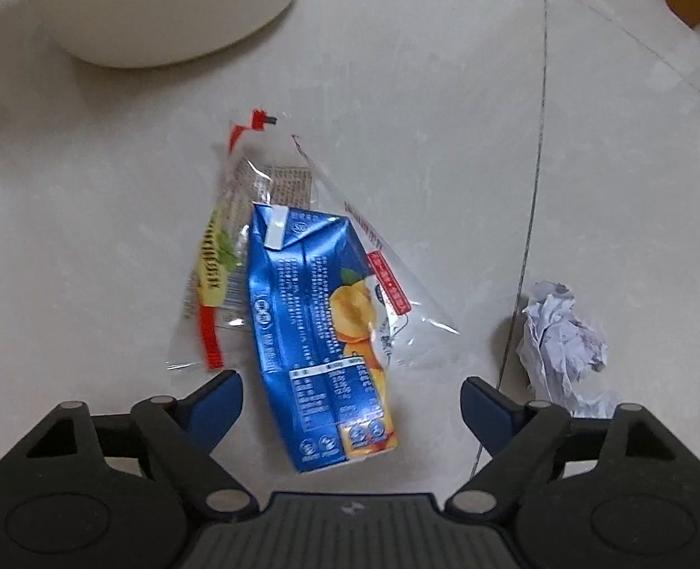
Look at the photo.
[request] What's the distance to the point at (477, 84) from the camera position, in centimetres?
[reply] 24.3 centimetres
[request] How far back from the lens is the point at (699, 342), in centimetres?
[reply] 22.5 centimetres
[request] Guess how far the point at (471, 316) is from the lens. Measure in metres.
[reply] 0.208 metres
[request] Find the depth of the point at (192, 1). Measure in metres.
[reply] 0.164 metres
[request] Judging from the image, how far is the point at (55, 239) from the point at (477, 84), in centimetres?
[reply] 26.7 centimetres
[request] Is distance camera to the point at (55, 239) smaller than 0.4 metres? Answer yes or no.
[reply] Yes
